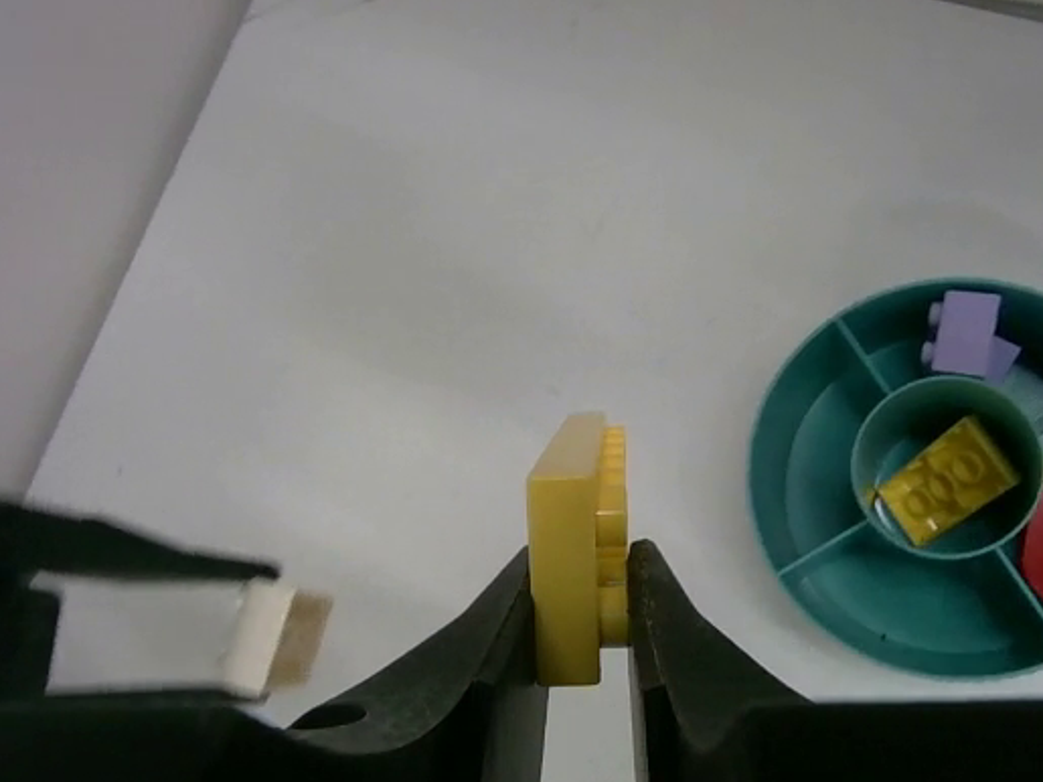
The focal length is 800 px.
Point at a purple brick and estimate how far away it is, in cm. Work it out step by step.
Pixel: (965, 317)
Edge pixels: (936, 328), (992, 338)
Apparent size = sqrt((992 - 936)**2 + (338 - 328)**2) = 57 px
True size ~ 2.0 cm
Depth = focal length * true size / apparent size = 800 * 2.0 / 57 = 28.1 cm
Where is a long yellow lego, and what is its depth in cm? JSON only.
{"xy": [578, 503], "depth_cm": 11.5}
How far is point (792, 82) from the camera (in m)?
0.436
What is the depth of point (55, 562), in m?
0.229
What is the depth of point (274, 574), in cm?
25.7
